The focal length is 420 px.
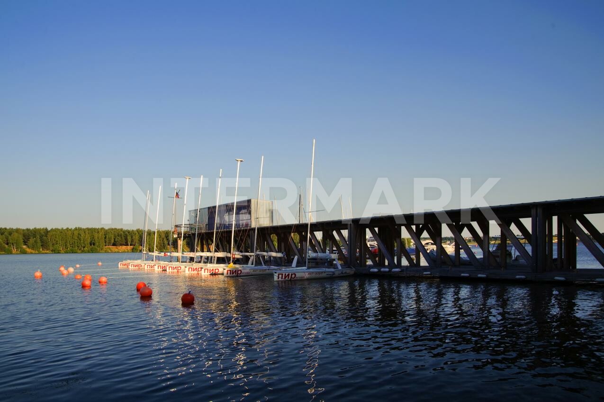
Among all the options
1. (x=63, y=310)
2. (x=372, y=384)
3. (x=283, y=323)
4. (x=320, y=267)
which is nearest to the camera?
(x=372, y=384)

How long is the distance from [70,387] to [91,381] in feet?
2.12

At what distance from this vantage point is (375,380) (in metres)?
13.1

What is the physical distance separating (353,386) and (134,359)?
8.76 meters

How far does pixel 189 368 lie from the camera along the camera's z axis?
14773mm

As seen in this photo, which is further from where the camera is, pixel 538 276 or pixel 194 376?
pixel 538 276

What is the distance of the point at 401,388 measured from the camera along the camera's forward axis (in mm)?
12391

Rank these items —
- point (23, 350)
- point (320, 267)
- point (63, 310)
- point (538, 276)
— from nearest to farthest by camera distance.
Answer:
point (23, 350) < point (63, 310) < point (538, 276) < point (320, 267)

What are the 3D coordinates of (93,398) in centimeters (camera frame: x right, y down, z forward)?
(-603, 571, 1204)

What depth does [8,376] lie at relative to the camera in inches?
564

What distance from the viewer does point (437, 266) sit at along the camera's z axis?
161ft

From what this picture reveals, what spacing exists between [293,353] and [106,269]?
73.8m

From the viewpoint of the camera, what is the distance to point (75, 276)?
6234 centimetres

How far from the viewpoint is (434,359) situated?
1531 centimetres

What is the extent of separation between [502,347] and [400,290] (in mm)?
20566

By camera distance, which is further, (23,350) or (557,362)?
(23,350)

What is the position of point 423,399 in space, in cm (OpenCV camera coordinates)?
(332, 544, 1141)

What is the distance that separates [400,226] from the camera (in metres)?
54.9

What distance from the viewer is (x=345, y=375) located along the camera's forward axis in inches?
537

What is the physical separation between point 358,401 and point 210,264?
56.7 m

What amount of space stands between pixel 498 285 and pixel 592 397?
29.0 m

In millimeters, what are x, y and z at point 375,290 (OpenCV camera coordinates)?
(6583, 8048, 37375)

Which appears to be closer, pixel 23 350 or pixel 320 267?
pixel 23 350
